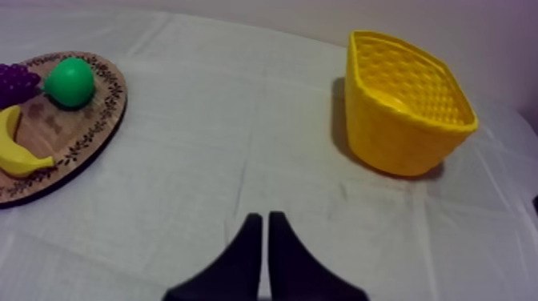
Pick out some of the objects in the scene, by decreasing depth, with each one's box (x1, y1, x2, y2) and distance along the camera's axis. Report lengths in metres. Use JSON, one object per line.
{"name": "yellow basket", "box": [345, 31, 478, 176], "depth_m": 0.492}
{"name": "green toy fruit", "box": [43, 58, 95, 109], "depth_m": 0.321}
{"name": "round wooden tray", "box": [0, 52, 126, 208], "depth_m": 0.313}
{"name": "yellow toy banana", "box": [0, 106, 54, 178], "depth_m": 0.241}

